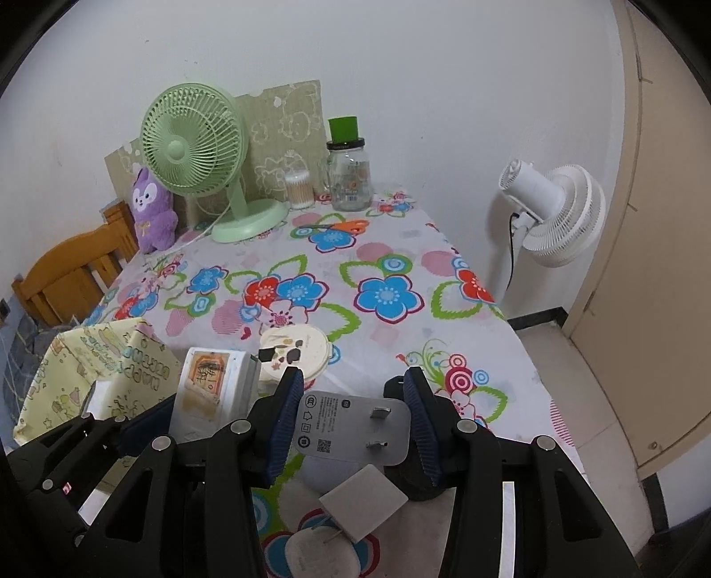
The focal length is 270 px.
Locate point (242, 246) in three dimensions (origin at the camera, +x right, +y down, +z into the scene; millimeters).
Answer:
(-200, -104, 458)

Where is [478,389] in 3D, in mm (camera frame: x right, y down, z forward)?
(111, 76, 217)

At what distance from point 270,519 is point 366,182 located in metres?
0.521

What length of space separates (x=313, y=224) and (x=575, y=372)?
1.238 metres

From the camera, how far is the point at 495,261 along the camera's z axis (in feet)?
2.684

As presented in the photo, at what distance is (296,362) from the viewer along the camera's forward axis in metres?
0.252

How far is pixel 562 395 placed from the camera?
85.0 centimetres

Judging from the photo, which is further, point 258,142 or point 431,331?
point 258,142

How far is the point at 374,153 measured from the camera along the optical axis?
1.854 ft

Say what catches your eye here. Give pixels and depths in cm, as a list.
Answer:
- white power adapter [353,422]: 10.0 cm
- round cream case [295,353]: 26.0 cm
- remote control [208,387]: 12.1 cm
- white floor fan [551,213]: 49.0 cm
- smaller white plug [362,500]: 14.0 cm

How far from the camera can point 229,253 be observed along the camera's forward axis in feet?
1.462

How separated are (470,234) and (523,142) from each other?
0.334m

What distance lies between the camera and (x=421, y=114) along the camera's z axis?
50.9 cm

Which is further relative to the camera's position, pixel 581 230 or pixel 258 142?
pixel 258 142

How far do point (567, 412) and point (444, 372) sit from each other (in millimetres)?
1030

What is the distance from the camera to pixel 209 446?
6.5 centimetres

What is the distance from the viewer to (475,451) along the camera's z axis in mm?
63

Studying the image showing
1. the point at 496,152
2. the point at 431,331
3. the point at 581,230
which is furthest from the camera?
the point at 496,152
